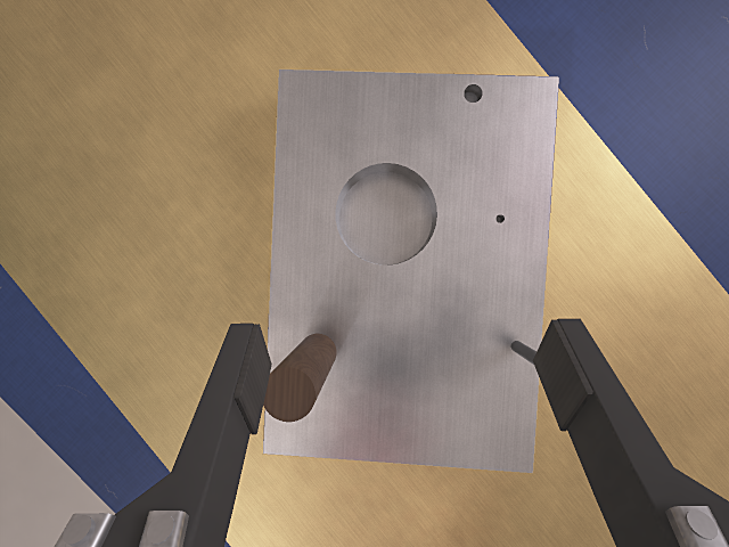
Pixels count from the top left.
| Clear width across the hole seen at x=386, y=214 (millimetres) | 54 mm |
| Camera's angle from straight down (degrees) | 3 degrees |
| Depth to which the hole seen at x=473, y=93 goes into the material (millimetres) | 9 mm |
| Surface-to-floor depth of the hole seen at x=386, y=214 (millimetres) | 20 mm |
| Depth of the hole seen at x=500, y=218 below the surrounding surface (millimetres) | 7 mm |
